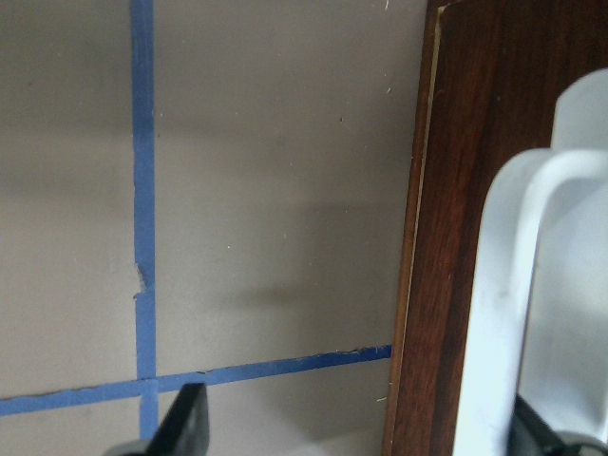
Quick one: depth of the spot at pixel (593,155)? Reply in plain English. It's 144 mm away.
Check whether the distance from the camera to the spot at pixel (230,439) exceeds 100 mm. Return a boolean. True
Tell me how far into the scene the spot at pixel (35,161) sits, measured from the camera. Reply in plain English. Close to 201 mm.
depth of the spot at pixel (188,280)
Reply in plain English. About 240 mm.
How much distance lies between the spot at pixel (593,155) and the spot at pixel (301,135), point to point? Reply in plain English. Close to 147 mm.
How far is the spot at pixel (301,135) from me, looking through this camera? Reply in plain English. 250 mm or so.
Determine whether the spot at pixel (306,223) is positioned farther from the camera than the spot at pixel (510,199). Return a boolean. True
